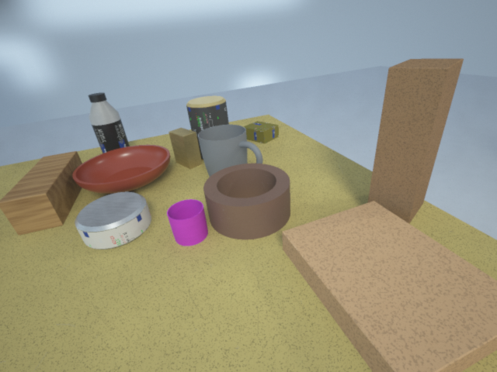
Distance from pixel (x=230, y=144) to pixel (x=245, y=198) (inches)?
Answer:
5
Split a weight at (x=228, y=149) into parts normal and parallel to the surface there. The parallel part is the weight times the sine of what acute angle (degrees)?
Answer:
89
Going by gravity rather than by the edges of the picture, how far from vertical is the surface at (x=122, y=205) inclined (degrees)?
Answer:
90
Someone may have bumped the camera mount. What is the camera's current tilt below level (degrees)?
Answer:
30
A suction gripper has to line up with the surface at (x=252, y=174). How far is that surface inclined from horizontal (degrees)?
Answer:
90
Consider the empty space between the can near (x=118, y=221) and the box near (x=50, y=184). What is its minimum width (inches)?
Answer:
2
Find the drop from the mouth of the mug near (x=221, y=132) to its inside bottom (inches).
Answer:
3
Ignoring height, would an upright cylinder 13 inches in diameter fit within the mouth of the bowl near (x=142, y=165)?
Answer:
No.
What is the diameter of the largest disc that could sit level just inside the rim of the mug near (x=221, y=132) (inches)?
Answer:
3
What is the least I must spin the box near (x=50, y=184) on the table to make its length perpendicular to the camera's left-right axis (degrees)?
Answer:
14
